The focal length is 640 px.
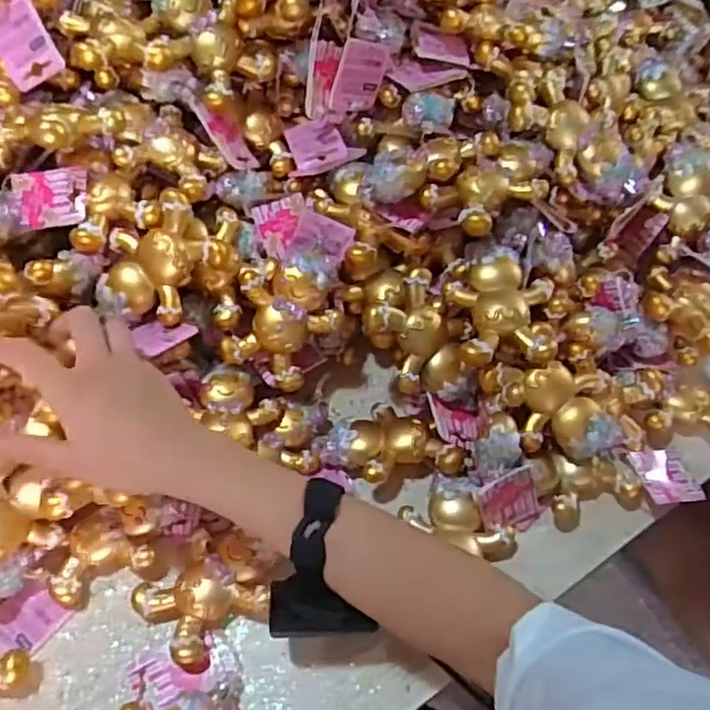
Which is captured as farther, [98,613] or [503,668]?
[98,613]

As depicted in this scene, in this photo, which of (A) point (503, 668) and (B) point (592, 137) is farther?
(B) point (592, 137)

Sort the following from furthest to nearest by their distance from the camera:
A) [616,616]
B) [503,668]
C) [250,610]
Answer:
[616,616] → [250,610] → [503,668]

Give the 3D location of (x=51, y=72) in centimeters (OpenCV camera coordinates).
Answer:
(-25.1, -23.3, 54.0)

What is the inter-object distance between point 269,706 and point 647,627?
1010 mm

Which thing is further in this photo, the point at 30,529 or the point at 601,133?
the point at 601,133

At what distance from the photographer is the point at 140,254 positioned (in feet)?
1.63

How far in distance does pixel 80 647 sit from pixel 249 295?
287 millimetres

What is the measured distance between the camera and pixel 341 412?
56.9 cm

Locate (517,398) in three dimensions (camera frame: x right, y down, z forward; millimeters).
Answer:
(122, 33, 475)

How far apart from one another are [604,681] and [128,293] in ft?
1.35

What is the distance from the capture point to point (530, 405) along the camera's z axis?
49.8 centimetres

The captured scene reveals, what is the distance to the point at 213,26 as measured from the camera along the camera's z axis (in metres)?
0.54

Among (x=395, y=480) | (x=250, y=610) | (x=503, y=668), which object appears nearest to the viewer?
(x=503, y=668)

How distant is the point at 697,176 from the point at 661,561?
77.7cm

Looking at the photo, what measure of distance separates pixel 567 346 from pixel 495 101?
23.1cm

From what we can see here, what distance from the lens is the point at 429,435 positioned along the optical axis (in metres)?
0.51

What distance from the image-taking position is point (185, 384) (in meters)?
0.52

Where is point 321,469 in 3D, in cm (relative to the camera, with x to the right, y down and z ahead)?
(-2.8, 9.4, 52.2)

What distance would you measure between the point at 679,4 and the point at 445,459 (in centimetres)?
68.0

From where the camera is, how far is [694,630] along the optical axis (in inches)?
42.48

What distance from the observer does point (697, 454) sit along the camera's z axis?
54.4cm

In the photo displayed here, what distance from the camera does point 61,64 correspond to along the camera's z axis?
0.54 m
